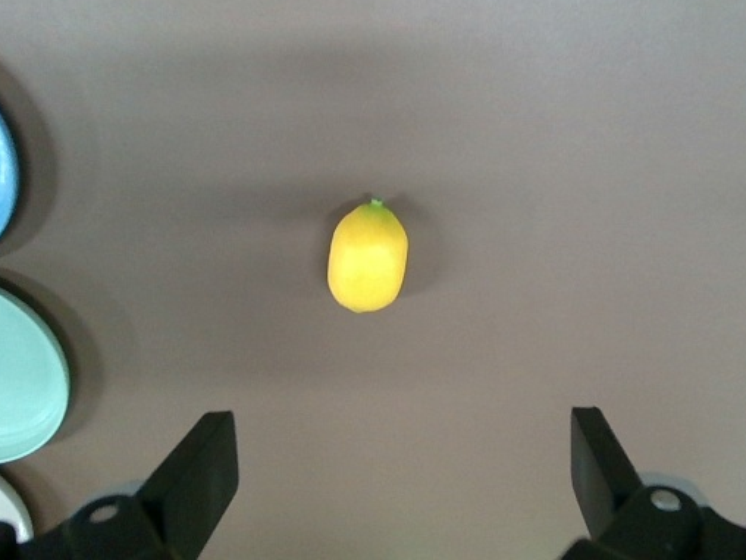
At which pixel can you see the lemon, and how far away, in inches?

x=367, y=259, 16.4 inches

